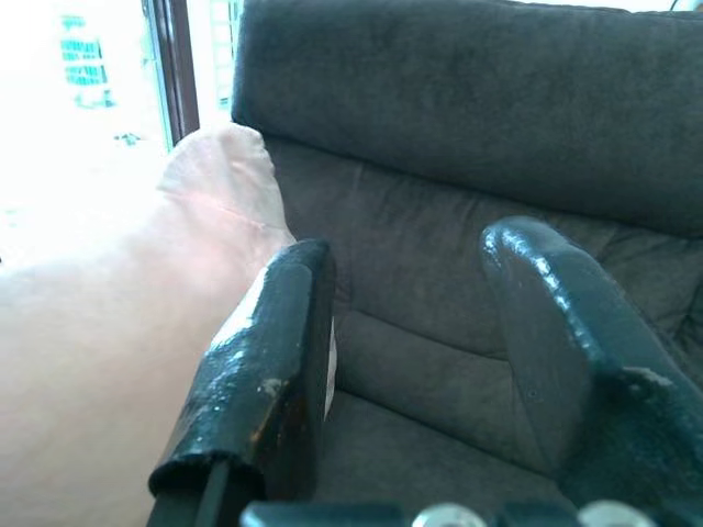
Of pixel [149, 372] and pixel [539, 40], the camera is farther from pixel [539, 40].
The camera depth at pixel [142, 247] is 363 millimetres.
Of pixel [424, 273] and pixel [245, 67], the camera is closer to pixel [424, 273].
The depth of pixel [428, 258] is 576 millimetres.
